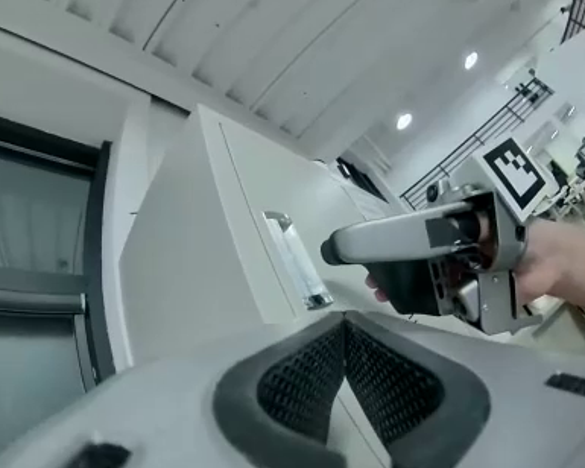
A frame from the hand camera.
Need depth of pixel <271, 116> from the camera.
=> about 149 centimetres
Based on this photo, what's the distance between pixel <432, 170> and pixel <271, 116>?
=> about 607 centimetres
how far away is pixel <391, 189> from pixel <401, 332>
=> about 672 centimetres
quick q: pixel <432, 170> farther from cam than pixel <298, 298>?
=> yes
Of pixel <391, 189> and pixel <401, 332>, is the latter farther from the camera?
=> no
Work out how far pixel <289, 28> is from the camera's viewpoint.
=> about 99 centimetres
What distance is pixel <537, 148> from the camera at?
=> about 408 centimetres
